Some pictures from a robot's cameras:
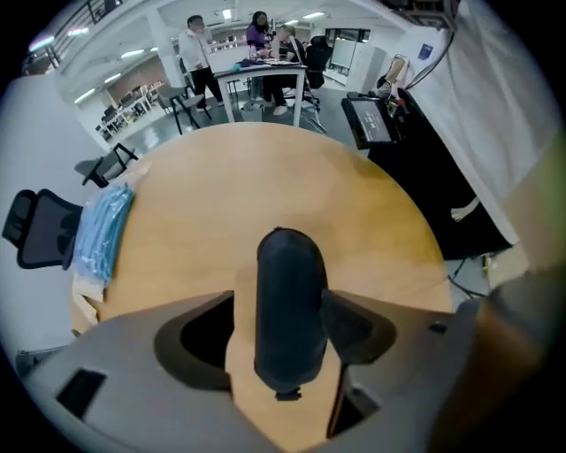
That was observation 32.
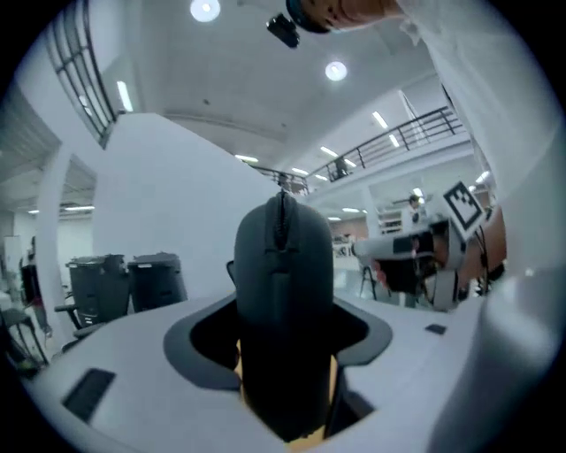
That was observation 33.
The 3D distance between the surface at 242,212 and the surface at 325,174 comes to 4268 mm.
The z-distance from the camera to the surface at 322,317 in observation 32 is 89 mm.
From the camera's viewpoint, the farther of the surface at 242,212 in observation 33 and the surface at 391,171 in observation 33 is the surface at 391,171 in observation 33.
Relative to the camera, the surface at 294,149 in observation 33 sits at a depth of 5478 mm.
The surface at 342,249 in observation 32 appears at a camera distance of 192 mm.
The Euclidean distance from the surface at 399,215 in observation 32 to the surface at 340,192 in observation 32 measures 127 mm.
